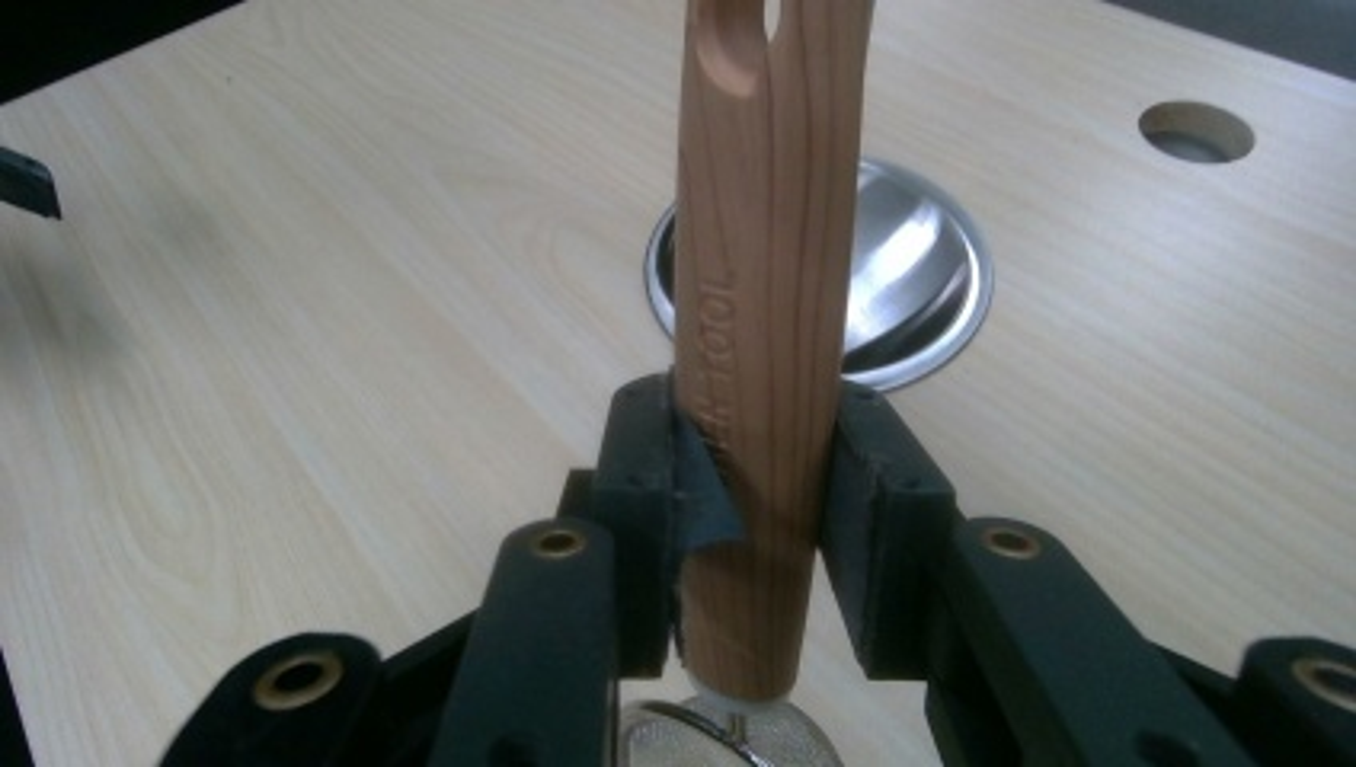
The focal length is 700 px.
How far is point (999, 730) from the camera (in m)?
0.064
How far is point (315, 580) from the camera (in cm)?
24.5
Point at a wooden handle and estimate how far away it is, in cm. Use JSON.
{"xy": [769, 123], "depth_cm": 7.5}
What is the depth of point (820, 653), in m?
0.217
